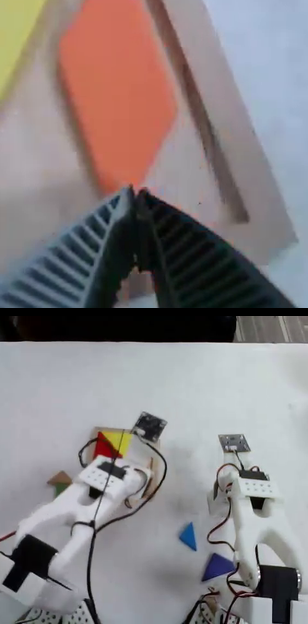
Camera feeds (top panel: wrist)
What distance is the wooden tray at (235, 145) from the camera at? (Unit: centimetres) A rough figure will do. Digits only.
13
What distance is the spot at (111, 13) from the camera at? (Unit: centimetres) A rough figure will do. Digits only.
13
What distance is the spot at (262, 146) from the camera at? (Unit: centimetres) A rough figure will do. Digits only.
13
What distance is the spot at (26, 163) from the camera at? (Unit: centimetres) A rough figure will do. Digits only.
14
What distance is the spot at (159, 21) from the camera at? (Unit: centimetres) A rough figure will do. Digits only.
13
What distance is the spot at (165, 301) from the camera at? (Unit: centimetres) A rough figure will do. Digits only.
10
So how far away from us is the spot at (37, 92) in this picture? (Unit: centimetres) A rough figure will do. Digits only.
13
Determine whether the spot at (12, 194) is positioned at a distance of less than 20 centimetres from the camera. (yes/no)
Yes.
